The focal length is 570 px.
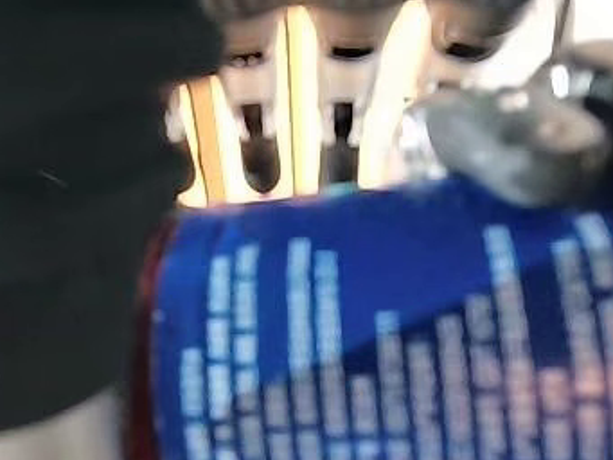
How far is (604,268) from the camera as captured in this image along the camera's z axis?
81 millimetres

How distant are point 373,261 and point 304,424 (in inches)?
1.04

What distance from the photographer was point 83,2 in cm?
4.9

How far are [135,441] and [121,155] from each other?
4.5cm

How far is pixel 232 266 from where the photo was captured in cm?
8.8

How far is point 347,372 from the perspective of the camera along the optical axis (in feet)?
0.26

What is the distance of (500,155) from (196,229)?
1.85 inches

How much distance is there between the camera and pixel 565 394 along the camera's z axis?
3.01 inches

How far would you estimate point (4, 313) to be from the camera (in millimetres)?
54

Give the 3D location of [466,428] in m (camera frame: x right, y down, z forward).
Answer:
(0.022, 0.028, 0.078)

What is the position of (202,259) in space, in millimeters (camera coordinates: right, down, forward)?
(-16, 5, 88)

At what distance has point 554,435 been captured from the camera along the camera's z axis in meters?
0.08

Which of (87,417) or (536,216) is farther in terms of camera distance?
(536,216)

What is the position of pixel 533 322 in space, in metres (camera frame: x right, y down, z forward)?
(0.030, 0.013, 0.078)

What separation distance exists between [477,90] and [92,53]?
6.6cm

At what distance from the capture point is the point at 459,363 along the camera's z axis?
78mm

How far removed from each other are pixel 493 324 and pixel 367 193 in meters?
0.03

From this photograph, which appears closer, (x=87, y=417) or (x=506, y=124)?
(x=87, y=417)

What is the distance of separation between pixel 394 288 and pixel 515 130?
0.092 feet

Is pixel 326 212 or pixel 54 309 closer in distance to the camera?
pixel 54 309

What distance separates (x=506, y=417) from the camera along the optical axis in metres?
0.08
